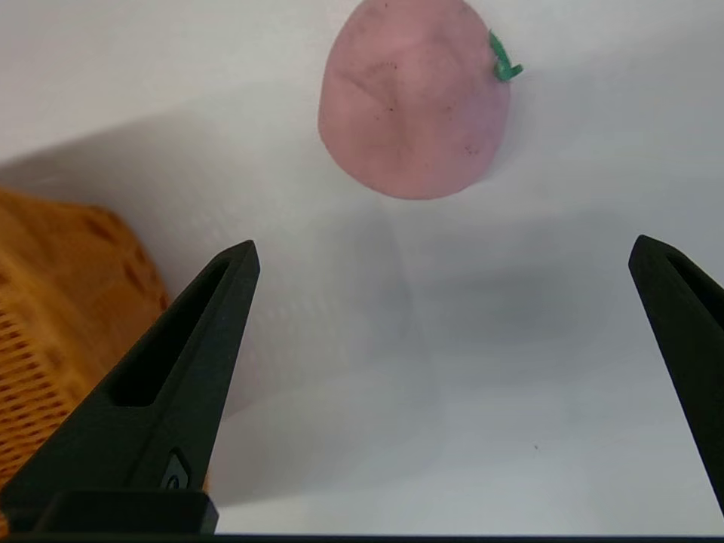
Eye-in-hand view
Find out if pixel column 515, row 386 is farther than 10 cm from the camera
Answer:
Yes.
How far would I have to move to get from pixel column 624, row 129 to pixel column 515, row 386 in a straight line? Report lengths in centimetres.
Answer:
My estimate is 13.6 cm.
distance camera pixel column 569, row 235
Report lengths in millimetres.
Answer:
I'd estimate 224 mm.
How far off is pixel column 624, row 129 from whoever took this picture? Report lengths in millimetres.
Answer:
It's about 206 mm away.
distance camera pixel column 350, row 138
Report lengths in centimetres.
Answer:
I'd say 20.8 cm.
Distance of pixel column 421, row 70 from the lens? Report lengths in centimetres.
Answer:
The depth is 18.4 cm.
